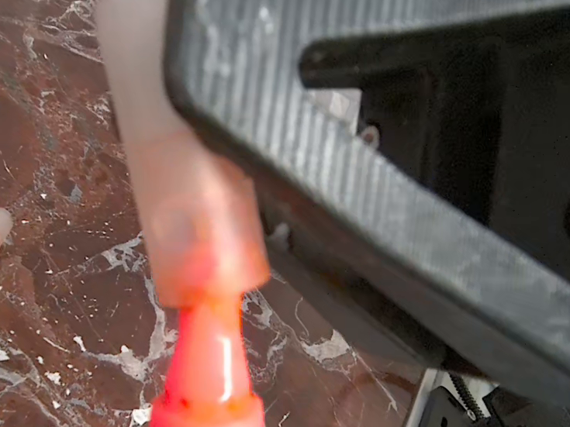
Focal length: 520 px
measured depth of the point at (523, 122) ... 91 mm
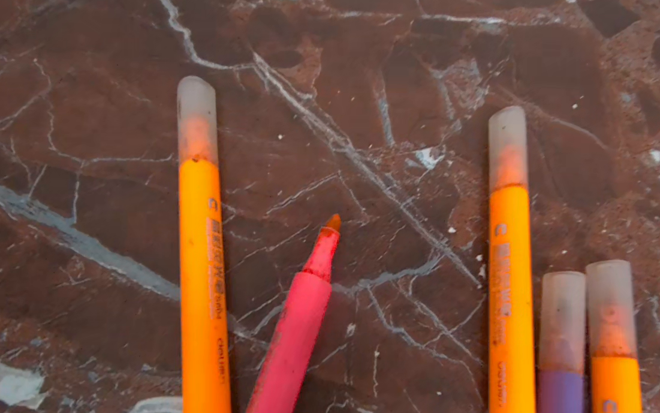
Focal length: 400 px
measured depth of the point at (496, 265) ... 153 mm
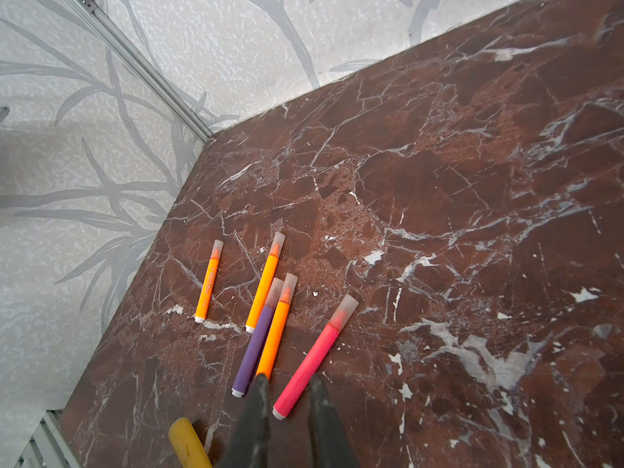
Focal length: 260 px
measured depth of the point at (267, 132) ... 580 mm
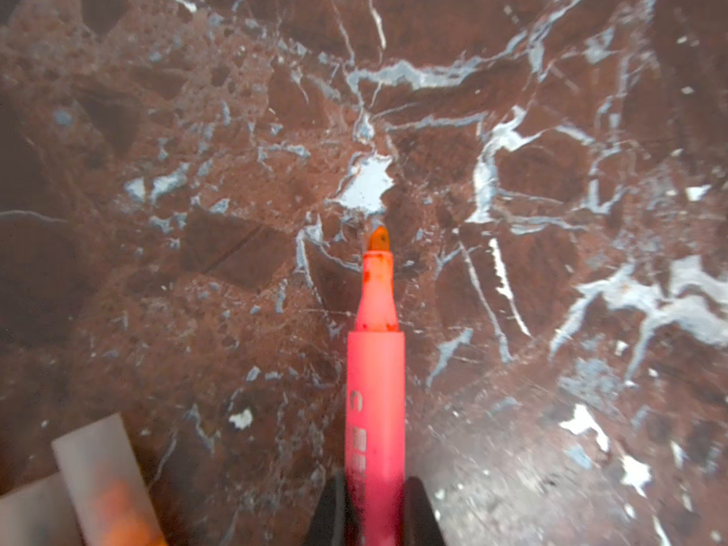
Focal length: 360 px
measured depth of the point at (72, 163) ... 116 mm
